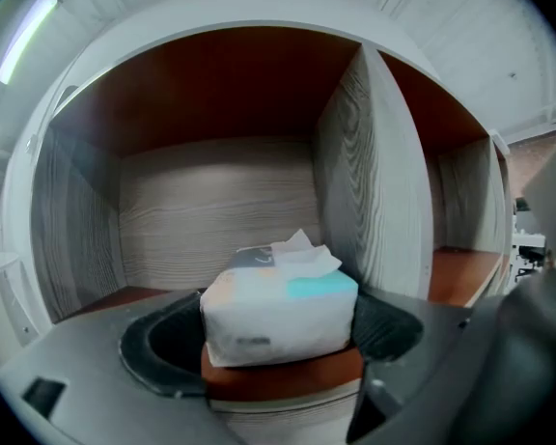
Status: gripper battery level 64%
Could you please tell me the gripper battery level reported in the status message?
64%
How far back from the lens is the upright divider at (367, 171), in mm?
88
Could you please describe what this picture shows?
A wide-angle view shows a gripper around a mostly white soft pack with a tissue sticking out, in front of a wood-grain shelf unit with reddish-brown surfaces.
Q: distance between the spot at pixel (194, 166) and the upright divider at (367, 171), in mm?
198
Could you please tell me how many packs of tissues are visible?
There is one pack of tissues.
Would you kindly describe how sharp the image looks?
Somewhat soft and slightly blurry.
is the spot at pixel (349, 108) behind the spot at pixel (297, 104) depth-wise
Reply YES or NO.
NO.
